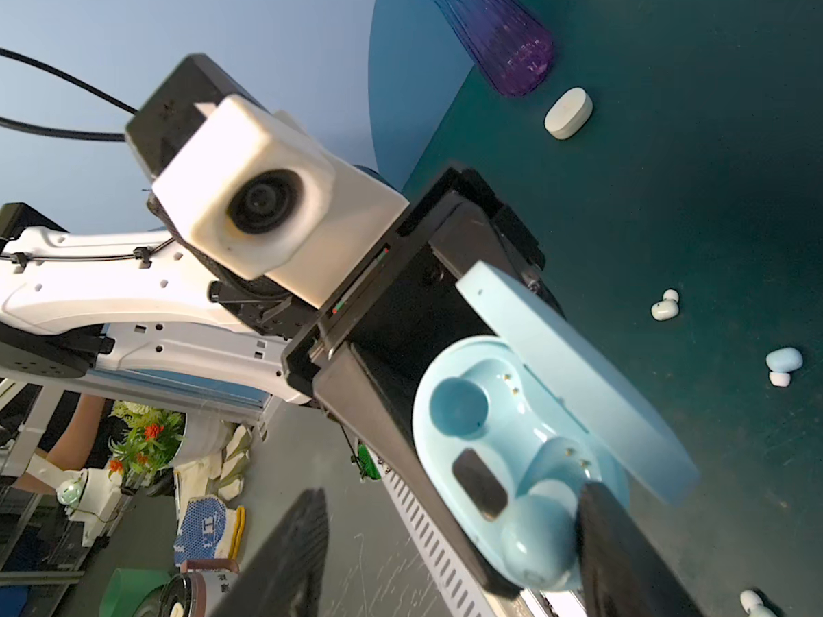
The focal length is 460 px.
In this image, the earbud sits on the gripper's right.
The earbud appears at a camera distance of 9.1 cm.
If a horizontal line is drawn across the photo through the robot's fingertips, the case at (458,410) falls above it.
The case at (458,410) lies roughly 2.5 cm from the fingertips.
